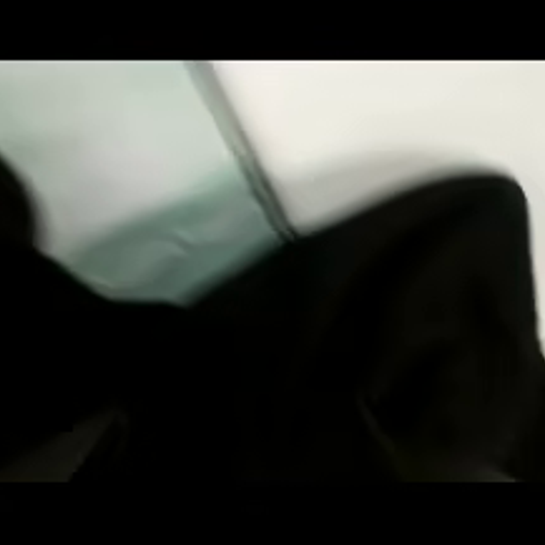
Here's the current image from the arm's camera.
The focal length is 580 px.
Depth to the point at (x=287, y=109), please. [cm]

27.0 cm

Distance of the point at (x=217, y=141) from the lens (cm)?

26.2 cm

How far would I have to move to get from the point at (x=69, y=257) to the point at (x=393, y=86) in a straight line (cm)?

17.1 cm

what is distance of the point at (x=69, y=257) to the camera
[cm]

24.9 cm

What's the camera's distance to the point at (x=126, y=199) (cm)?

25.4 cm

Compute the depth of the point at (x=197, y=229) in camera coordinates. [cm]

26.4 cm

